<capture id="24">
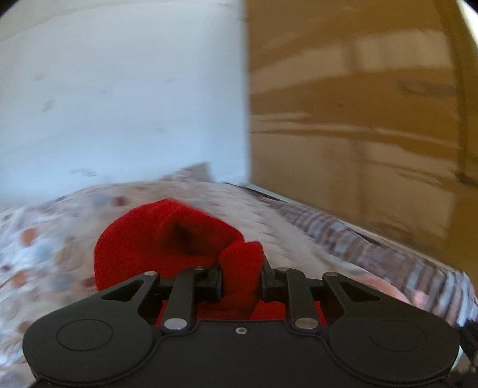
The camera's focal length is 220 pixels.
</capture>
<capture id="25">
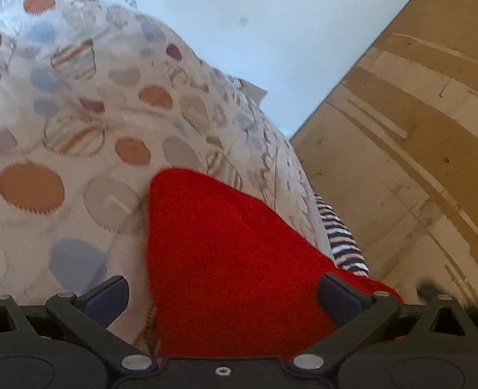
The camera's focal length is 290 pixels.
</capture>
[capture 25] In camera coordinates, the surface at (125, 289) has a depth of 12.5cm.
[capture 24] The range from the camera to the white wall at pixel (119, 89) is 110.6cm.
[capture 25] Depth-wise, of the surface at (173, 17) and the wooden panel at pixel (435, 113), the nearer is the wooden panel at pixel (435, 113).
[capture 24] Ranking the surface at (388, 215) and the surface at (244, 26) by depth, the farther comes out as the surface at (244, 26).
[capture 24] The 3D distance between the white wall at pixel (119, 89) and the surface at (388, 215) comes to 156.6cm.
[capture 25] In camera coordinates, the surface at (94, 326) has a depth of 7.1cm.
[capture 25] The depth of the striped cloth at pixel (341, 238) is 72.5cm.
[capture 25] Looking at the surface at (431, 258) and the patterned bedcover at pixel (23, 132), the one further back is the surface at (431, 258).
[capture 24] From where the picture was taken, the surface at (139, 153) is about 127.7cm away.
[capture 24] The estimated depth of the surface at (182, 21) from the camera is 111.9cm.
